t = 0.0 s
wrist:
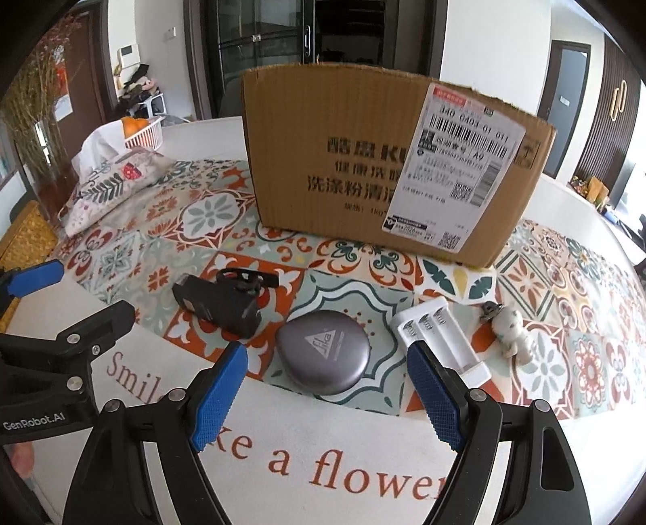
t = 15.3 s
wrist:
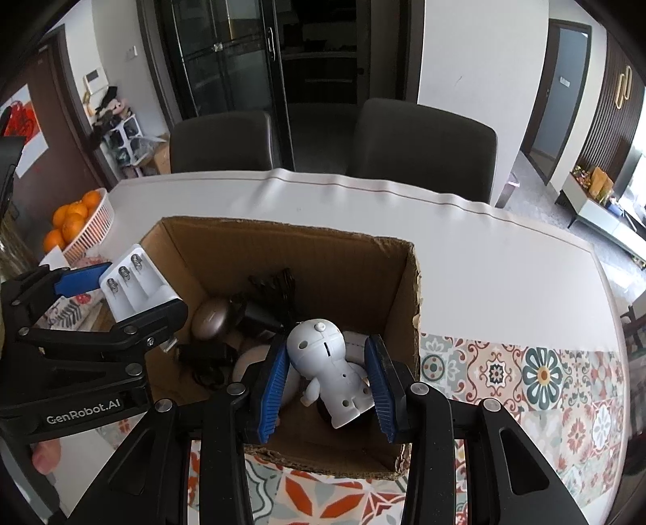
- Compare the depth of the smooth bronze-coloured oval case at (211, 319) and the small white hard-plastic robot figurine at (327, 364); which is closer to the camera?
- The small white hard-plastic robot figurine
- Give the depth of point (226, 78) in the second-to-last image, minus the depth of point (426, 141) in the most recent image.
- 69.7 cm
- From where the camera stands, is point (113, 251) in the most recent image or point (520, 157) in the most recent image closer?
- Point (113, 251) in the most recent image
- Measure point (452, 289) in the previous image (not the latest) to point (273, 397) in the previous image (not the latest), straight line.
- About 17.0 cm
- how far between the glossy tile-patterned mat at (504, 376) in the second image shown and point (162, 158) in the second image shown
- About 204.0 cm
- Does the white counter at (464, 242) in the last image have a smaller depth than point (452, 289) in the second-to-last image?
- No
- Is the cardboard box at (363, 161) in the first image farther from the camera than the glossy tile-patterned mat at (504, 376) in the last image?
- No
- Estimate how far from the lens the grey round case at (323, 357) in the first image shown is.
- About 13.8 cm
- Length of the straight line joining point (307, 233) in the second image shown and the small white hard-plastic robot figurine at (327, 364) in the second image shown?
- About 10.5 cm
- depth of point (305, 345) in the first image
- About 14.2 cm
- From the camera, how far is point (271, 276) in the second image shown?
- About 22.9 cm
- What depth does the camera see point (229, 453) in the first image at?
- About 12.0 cm
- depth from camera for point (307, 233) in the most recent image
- About 18.1 cm
